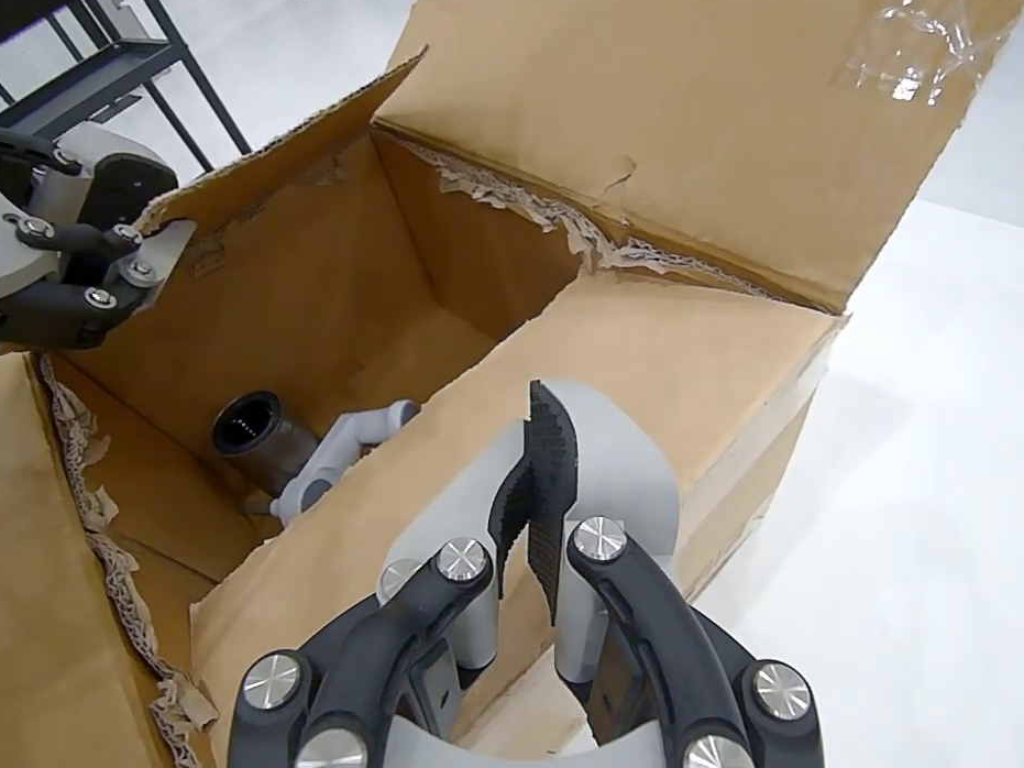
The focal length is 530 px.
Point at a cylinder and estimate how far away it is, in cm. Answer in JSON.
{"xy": [275, 447], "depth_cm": 30.4}
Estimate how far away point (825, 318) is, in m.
0.178
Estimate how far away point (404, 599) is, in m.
0.080
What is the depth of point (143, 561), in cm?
19.1
